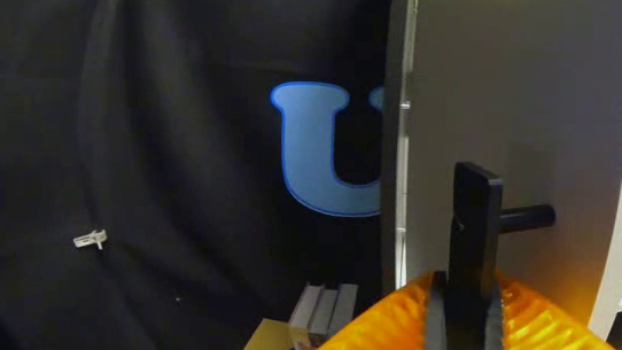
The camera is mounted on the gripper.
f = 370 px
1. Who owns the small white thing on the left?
Can't tell from the photo.
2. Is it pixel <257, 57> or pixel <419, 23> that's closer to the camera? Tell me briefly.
Closer: pixel <419, 23>
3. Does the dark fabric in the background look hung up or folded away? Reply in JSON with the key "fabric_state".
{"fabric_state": "hung up"}
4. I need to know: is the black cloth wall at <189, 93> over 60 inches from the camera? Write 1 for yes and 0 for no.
0
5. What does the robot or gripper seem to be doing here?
It seems to be opening or closing a grey door or panel by its black handle.
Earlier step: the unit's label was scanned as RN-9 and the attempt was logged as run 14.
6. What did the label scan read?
RN-9
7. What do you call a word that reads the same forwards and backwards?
A word that reads the same in both directions is called a palindrome.
